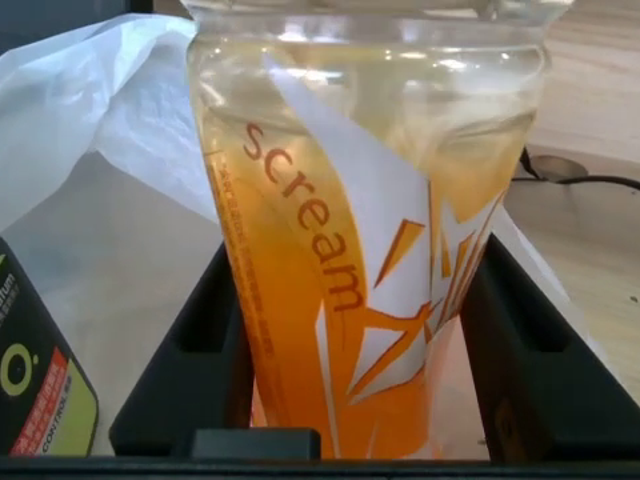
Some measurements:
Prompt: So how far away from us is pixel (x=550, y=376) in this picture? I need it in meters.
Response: 0.075

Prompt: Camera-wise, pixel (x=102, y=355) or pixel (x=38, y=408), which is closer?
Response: pixel (x=38, y=408)

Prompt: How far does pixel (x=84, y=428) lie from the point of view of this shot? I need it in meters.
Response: 0.174

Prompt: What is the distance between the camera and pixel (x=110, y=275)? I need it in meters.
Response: 0.246

